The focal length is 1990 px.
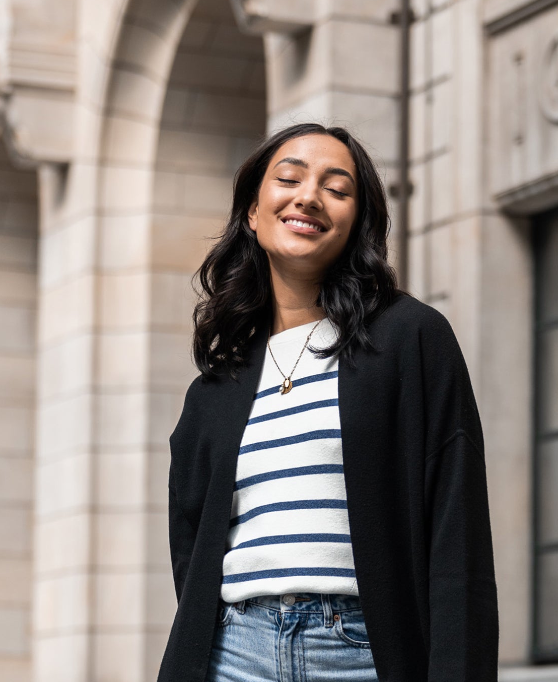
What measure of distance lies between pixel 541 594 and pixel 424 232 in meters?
2.10

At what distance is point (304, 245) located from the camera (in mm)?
3632

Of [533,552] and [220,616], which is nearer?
[220,616]

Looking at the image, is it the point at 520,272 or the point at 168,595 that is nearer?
the point at 520,272

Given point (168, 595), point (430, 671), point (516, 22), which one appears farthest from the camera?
point (168, 595)

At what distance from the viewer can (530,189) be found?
411 inches

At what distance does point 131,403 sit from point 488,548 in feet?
36.3

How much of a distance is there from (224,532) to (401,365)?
43 cm

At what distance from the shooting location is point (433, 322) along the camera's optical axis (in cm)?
352

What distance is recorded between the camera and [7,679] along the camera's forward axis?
1786 centimetres

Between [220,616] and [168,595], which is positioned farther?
[168,595]

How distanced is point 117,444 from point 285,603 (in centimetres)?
1101

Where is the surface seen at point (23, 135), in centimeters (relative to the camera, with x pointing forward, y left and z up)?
(1489, 189, 152)

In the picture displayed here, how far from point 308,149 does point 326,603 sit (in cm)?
85

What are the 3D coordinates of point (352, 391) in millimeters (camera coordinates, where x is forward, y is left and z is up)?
(3493, -129, -88)

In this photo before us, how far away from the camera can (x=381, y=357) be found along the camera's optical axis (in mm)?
3506

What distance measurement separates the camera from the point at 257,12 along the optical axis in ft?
37.3

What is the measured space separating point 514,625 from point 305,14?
3689 millimetres

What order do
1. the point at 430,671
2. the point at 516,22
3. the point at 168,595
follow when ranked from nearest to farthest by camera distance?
1. the point at 430,671
2. the point at 516,22
3. the point at 168,595

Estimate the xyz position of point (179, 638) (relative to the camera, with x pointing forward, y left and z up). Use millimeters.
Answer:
(3514, 175, -524)

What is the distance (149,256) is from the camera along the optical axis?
569 inches

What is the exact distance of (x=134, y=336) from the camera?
47.4 ft

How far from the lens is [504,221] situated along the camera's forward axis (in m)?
10.7
